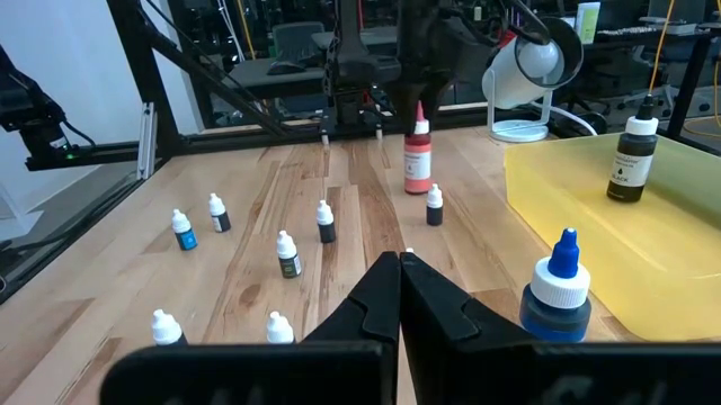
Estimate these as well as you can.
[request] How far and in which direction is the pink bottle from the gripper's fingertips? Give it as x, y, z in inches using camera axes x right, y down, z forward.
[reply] (2.3, -3.5, 13.9)
